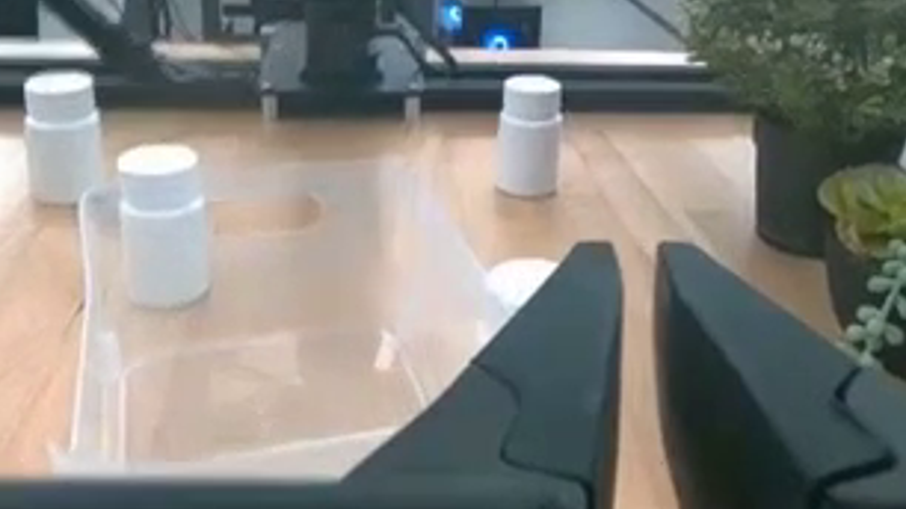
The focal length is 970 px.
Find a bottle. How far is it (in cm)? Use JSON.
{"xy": [60, 93], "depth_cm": 54.6}
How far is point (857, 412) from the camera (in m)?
0.07
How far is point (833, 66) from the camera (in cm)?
47.3
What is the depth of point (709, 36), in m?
0.51
